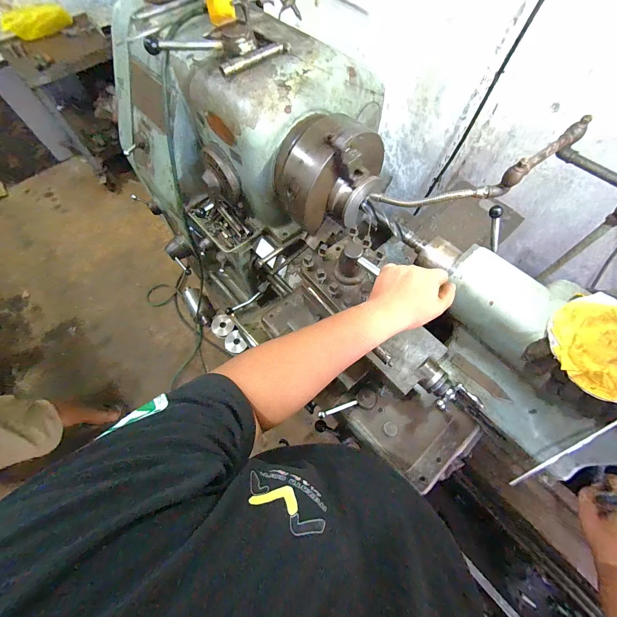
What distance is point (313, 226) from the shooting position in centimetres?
70.0

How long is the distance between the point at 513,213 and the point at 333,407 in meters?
0.719

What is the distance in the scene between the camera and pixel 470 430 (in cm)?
60.7

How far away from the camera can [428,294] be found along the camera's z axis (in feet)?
1.263

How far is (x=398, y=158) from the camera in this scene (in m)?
1.258

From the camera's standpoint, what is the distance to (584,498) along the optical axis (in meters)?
0.428

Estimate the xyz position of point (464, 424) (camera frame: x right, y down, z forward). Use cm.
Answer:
(33.6, 24.9, 60.6)

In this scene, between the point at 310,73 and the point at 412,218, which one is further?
the point at 412,218

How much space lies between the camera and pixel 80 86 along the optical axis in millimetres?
1641

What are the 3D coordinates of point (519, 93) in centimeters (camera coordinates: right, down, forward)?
(61.2, -62.1, 81.5)

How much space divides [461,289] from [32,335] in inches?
76.58

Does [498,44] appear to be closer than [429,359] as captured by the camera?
No

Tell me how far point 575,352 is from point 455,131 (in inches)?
35.83

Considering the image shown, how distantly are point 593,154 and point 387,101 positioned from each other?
0.711 metres

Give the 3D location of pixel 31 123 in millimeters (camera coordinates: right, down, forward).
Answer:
(-1816, -1208, 1844)

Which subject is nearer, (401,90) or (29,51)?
(401,90)

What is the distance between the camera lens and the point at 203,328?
1481 mm

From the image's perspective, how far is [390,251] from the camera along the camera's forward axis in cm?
75.2

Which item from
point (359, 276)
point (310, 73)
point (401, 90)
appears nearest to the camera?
point (359, 276)

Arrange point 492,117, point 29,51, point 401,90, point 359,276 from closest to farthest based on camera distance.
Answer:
point 359,276
point 492,117
point 401,90
point 29,51

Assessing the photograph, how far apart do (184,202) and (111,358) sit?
3.381 ft

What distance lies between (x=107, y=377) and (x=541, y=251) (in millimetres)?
1973

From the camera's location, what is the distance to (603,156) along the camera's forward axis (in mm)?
752
